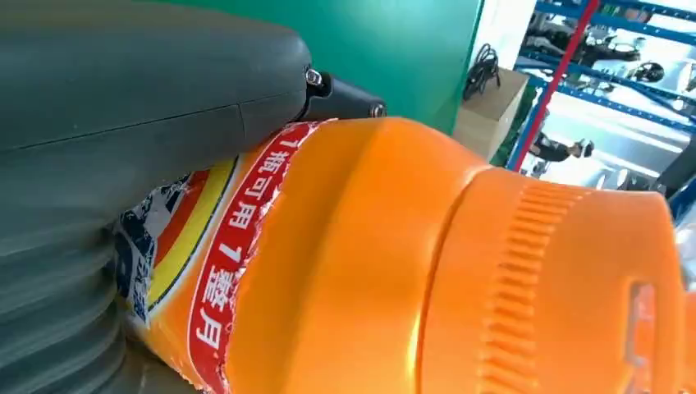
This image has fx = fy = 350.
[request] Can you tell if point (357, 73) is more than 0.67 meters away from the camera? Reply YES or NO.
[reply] NO.
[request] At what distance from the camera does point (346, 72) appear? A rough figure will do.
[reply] 17 inches.
